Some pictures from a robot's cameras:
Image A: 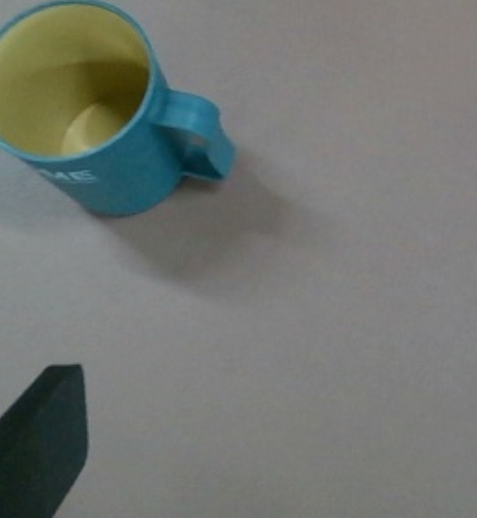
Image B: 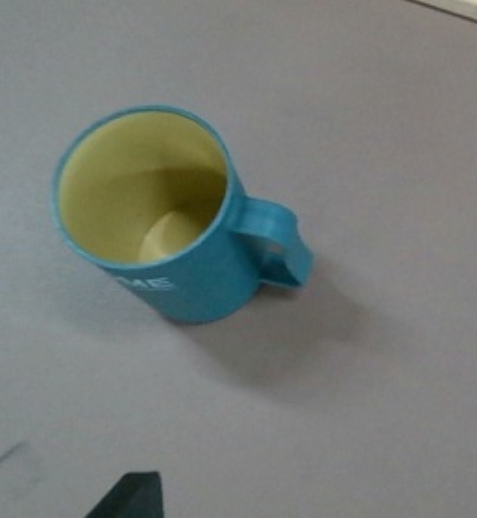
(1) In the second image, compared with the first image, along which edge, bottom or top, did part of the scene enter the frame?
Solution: Top
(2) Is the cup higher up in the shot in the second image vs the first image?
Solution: No
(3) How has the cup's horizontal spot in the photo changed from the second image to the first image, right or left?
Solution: Left
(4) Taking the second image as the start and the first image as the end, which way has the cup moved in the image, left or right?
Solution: Left
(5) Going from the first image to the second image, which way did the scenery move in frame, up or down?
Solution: Down
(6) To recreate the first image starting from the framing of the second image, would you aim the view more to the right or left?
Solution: Right
